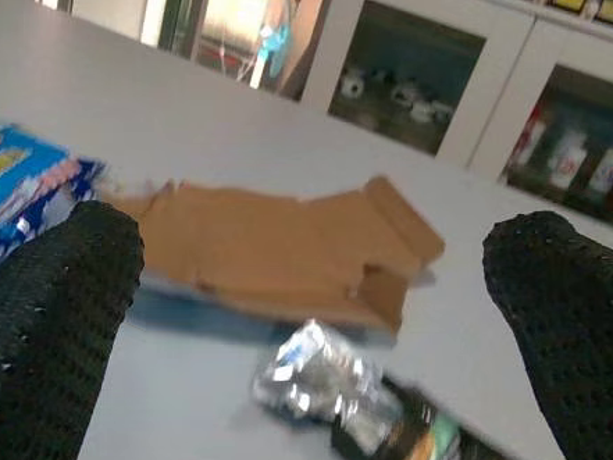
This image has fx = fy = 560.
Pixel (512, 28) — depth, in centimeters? 92.9 cm
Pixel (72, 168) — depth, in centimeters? 28.8 cm
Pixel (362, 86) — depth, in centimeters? 109.1 cm
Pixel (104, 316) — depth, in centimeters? 8.3 cm
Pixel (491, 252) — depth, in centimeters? 10.4 cm
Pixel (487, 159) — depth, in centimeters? 101.9 cm
